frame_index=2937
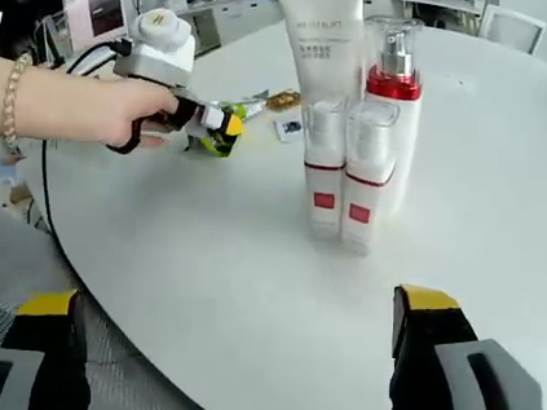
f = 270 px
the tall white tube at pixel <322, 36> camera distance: 158 mm.
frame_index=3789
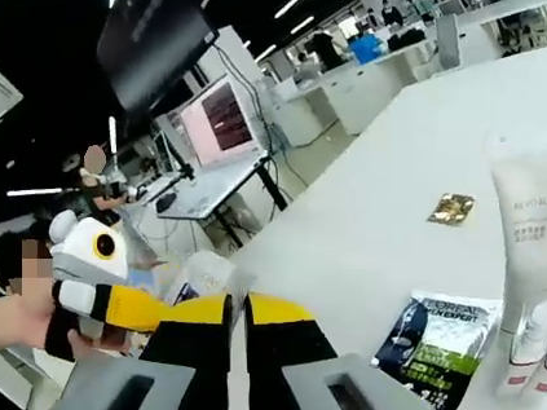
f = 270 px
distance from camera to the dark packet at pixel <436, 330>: 224 mm.
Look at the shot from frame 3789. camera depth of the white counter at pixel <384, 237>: 405 mm.
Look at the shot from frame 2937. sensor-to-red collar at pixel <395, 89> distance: 149 mm.
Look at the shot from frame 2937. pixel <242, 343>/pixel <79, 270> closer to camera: Pixel <242, 343>.
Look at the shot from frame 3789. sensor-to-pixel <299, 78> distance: 3975 mm.
